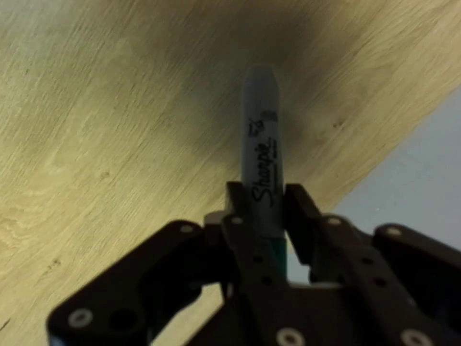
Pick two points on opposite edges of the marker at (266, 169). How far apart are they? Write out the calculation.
Real size ≈ 2.0 cm
Opposite edges: (241, 171), (282, 169)
Size in pixels = √((282 − 241)² + (171 − 169)²) = 41 px
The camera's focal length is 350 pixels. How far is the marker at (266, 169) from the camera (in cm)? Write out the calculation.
Depth = focal length × real size ÷ size in pixels = 350 × 2.0 ÷ 41 = 17.1 cm
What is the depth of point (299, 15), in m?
0.310
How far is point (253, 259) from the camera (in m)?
0.098
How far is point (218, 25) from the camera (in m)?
0.299
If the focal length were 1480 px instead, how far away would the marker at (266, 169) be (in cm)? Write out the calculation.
Depth = focal length × real size ÷ size in pixels = 1480 × 2.0 ÷ 41 = 72.2 cm
